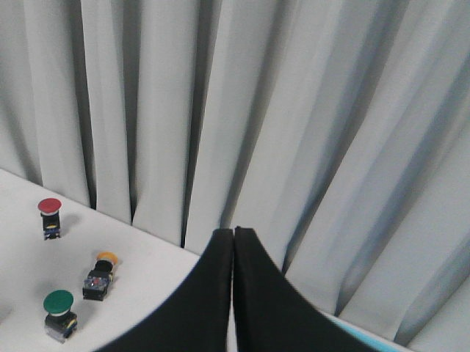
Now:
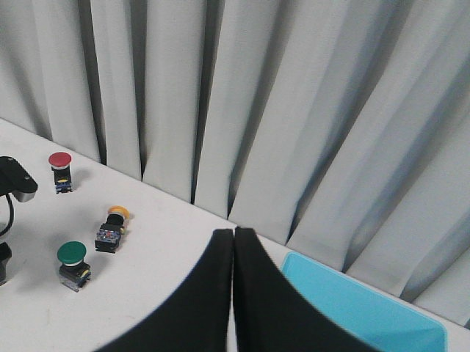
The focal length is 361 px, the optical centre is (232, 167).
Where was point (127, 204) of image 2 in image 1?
[116, 250]
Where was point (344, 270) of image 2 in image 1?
[336, 314]
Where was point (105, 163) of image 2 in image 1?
[94, 208]
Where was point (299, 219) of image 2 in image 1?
[289, 263]
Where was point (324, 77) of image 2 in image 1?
[307, 123]
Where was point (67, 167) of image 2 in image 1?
[56, 213]
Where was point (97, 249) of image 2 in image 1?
[84, 297]
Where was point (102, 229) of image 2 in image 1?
[90, 276]
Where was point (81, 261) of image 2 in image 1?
[68, 310]
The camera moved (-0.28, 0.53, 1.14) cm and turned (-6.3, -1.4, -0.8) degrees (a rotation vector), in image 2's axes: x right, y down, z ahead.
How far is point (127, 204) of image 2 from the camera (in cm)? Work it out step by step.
Same point in image 1: (116, 250)
Lens distortion: small
With the camera's turn undone = (116, 250) rotated by (6.3, 1.4, 0.8) degrees = (127, 207)
Shift in y = 207 − 204 = 3 px, too small to triangulate
Depth by eye ≈ 71.2 cm
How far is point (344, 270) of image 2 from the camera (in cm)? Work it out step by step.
Same point in image 1: (336, 314)
Lens distortion: small
With the camera's turn undone = (336, 314) rotated by (6.3, 1.4, 0.8) degrees = (340, 272)
Shift in x = 340 − 344 = -4 px, too small to triangulate
Depth by eye ≈ 71.2 cm
